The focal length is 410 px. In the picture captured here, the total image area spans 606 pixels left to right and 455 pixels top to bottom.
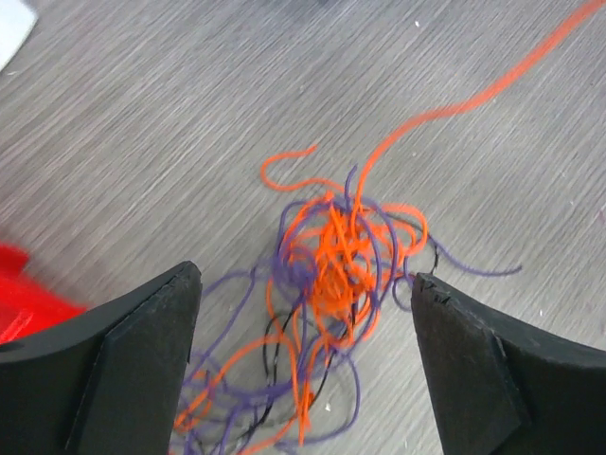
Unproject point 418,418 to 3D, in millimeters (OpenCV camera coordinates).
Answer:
(66, 110, 233)

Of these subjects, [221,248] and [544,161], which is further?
[544,161]

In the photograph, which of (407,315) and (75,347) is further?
(407,315)

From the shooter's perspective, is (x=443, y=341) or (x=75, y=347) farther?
(x=443, y=341)

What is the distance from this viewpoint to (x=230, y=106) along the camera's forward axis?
25.0 centimetres

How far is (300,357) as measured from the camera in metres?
0.232

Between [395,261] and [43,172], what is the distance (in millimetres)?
209

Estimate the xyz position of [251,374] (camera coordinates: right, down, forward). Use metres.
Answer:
(-0.029, 0.082, 0.228)

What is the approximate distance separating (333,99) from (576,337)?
0.701 ft

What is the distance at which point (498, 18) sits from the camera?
0.279 m

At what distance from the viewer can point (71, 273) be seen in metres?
0.226

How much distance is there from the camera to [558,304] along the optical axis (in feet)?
0.827

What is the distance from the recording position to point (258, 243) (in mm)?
239

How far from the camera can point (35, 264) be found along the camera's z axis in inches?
8.85

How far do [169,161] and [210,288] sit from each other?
0.078m

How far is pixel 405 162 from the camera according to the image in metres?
0.256

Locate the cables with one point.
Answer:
(342, 266)

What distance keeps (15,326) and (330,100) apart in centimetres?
20.3
